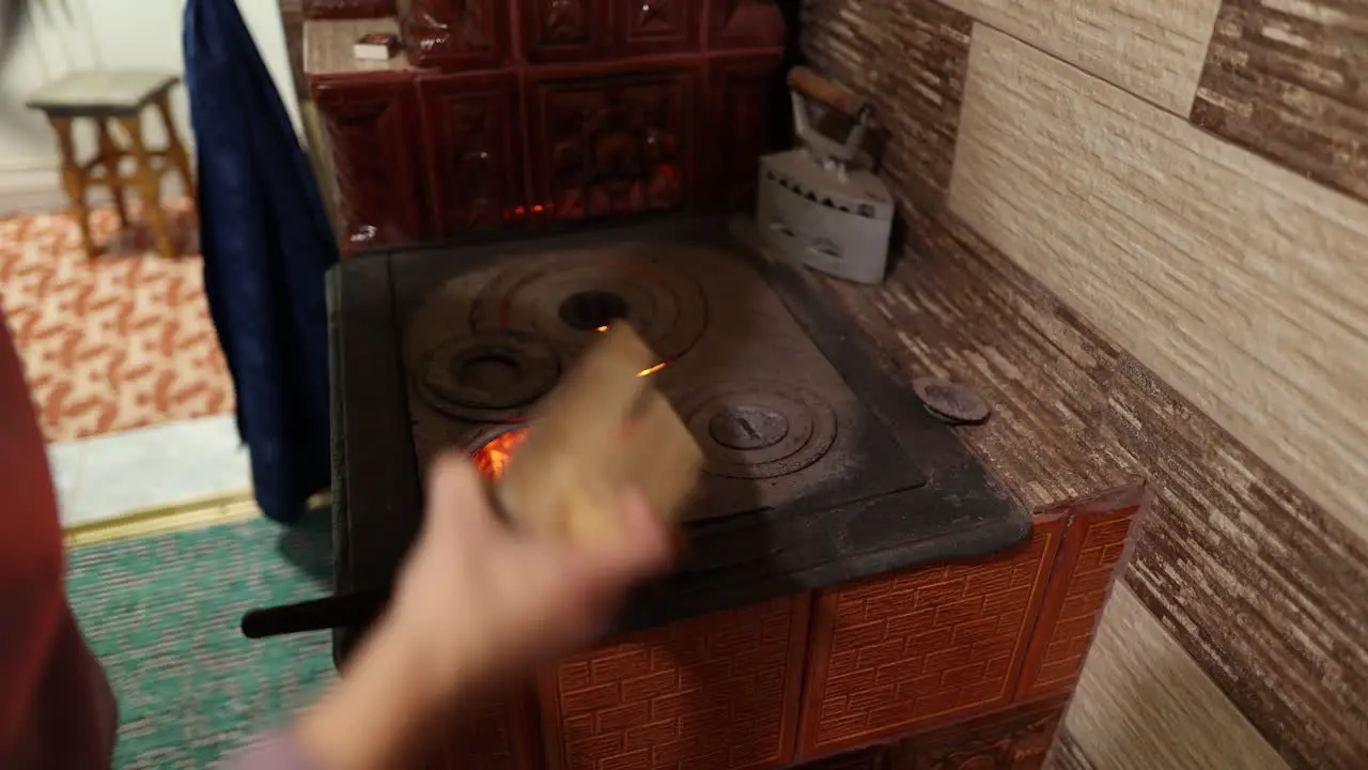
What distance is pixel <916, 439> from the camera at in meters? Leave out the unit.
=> 1.23
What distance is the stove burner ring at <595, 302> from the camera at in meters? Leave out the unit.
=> 1.45
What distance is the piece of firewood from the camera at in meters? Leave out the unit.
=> 1.03
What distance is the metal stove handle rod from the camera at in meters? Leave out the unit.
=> 1.03
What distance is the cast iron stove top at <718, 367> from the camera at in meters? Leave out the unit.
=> 1.34
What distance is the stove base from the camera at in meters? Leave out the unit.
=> 1.21
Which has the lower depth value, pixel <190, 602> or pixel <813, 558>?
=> pixel <813, 558>
